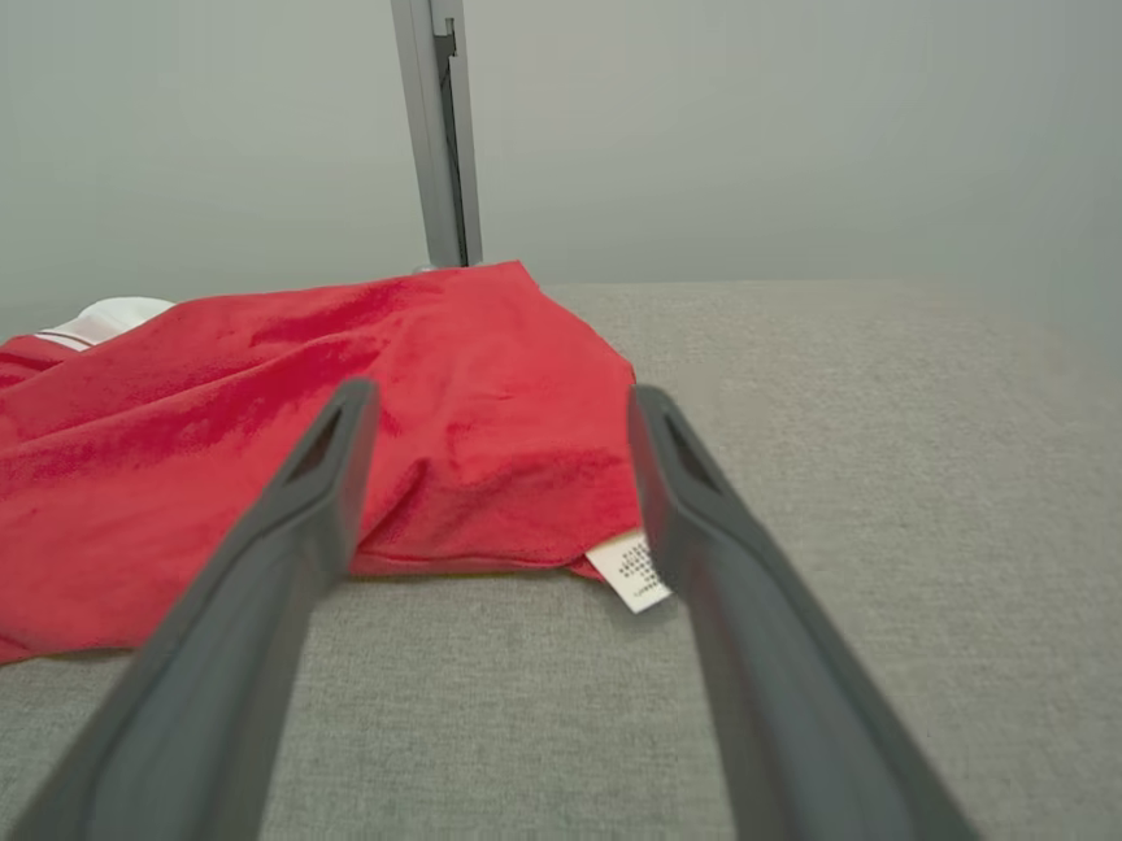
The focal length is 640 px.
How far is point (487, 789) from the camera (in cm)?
18.4
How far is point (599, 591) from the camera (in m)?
0.232
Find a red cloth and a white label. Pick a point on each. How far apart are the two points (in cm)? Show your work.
Red cloth: pixel (0, 537), depth ≈ 23.2 cm
White label: pixel (618, 557), depth ≈ 22.5 cm
Difference in the image plane ≈ 22.9 cm
Depth difference = 23.2 - 22.5 = 0.7 cm
Total distance = sqrt(difference in the image plane^2 + depth difference^2) = sqrt(22.9^2 + 0.7^2) = 22.9 cm
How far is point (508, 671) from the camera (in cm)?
21.0
